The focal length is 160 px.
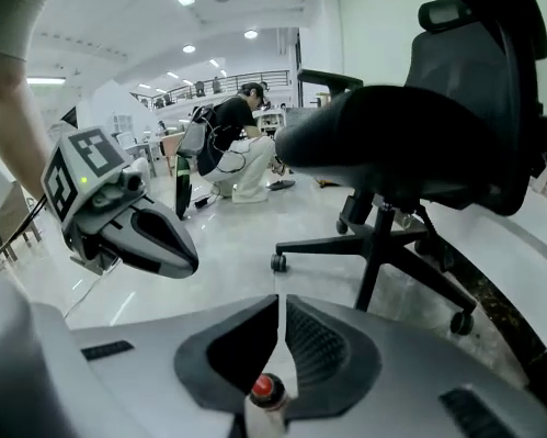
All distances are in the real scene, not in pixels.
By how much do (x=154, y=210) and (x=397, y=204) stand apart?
52.9cm

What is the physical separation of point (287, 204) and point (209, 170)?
60.6 centimetres

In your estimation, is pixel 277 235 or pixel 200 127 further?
pixel 200 127

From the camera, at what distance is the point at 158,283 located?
22.50 inches

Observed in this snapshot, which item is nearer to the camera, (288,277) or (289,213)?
(288,277)

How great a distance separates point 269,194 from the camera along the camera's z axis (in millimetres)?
1410

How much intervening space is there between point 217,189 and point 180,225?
1.22 m

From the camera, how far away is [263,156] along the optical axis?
108.8cm

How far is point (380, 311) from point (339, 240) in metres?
0.26

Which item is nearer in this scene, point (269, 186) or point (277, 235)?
point (277, 235)

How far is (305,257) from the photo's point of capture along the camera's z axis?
663 millimetres

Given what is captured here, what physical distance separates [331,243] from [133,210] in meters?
0.50

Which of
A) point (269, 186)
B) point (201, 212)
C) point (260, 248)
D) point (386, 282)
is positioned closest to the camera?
point (386, 282)

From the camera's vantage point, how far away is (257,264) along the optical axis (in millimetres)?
656

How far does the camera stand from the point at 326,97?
3.756 feet

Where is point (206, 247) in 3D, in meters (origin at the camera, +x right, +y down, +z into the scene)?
(-0.333, 0.142, 0.788)

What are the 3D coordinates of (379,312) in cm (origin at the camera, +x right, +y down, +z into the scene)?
(31.2, 28.1, 39.7)

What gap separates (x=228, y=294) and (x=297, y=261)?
0.949ft

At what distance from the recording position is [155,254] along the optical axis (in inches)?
5.99

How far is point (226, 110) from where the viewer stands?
1.02 metres

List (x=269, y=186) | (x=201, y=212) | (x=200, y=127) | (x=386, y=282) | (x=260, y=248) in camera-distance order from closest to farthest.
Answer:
(x=386, y=282), (x=260, y=248), (x=200, y=127), (x=201, y=212), (x=269, y=186)

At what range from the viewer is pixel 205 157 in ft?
3.48

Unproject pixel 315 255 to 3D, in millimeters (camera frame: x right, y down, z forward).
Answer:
(174, 152, 667)
